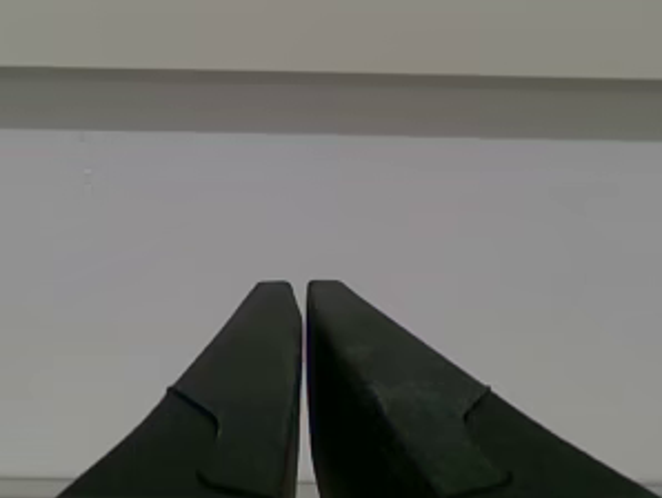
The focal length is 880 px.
Input: Which is closer: the spot at pixel [440, 427], the spot at pixel [314, 494]?
Output: The spot at pixel [440, 427]
Input: Give the depth of the spot at pixel [572, 330] relative to the camera. Measure in inches.
Output: 23.5 inches
Input: The spot at pixel [114, 150] is how far from the camera, in inches?
Output: 19.5 inches
Input: Find the depth of the spot at pixel [101, 132]. Measure in inches.
Output: 19.3 inches
